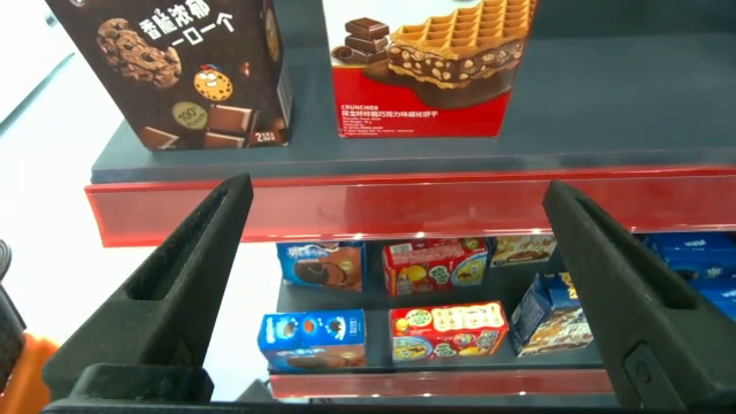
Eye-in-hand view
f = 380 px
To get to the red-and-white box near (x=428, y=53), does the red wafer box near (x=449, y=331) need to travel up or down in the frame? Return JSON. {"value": "up"}
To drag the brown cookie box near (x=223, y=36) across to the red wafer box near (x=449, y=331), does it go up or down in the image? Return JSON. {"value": "down"}
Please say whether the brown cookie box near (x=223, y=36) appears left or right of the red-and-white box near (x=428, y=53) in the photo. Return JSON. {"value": "left"}
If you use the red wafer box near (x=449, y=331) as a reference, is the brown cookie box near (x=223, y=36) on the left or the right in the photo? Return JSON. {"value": "left"}
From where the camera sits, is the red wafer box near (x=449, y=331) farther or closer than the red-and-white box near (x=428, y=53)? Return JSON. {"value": "farther"}
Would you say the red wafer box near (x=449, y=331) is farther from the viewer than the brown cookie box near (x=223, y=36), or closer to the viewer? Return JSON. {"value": "farther"}
